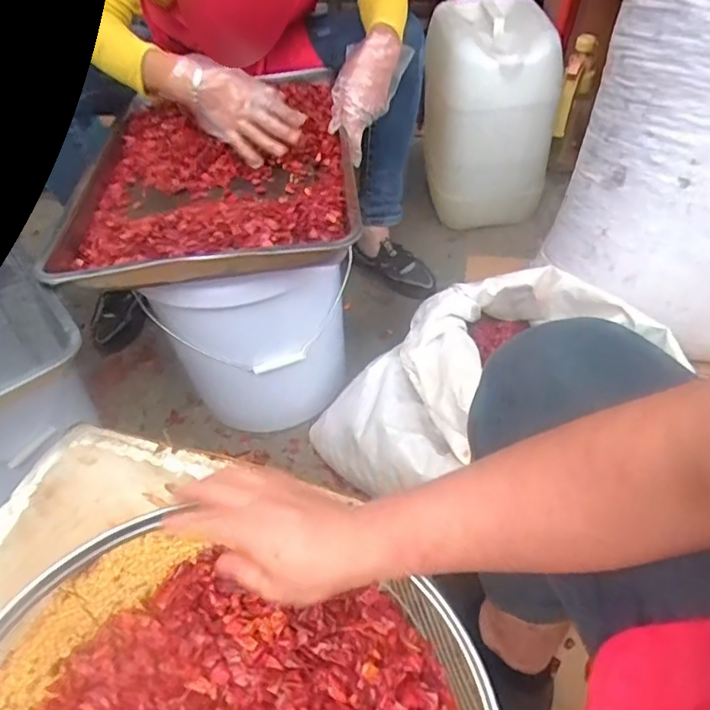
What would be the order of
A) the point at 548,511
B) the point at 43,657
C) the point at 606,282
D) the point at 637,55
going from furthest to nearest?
the point at 606,282, the point at 637,55, the point at 43,657, the point at 548,511

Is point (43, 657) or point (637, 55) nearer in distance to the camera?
point (43, 657)

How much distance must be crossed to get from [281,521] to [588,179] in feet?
2.80

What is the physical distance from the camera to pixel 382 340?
3.861 ft

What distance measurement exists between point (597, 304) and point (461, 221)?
470mm

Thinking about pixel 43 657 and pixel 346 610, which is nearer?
pixel 346 610

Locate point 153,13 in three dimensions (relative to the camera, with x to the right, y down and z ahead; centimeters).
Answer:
(-34.6, -58.5, 102.3)

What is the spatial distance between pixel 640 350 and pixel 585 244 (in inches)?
23.73

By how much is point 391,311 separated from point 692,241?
21.15 inches

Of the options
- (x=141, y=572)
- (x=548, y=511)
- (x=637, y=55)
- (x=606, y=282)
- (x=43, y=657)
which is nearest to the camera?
(x=548, y=511)

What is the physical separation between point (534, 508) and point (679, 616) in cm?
12.3

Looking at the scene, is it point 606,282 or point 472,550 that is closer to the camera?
point 472,550

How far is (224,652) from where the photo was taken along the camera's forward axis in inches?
18.42

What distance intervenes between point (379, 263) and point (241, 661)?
0.88 m

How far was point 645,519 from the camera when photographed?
0.34m

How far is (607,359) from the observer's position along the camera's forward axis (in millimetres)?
449

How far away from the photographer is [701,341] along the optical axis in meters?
1.02

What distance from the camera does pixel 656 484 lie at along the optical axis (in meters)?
0.33

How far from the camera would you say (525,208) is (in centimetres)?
132.2

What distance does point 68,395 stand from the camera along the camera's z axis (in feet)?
2.96

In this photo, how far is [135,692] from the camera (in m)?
0.46

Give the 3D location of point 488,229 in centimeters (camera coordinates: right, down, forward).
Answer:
(30.0, -28.3, 134.6)

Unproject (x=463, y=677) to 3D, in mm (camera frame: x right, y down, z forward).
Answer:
(86, 256, 474)
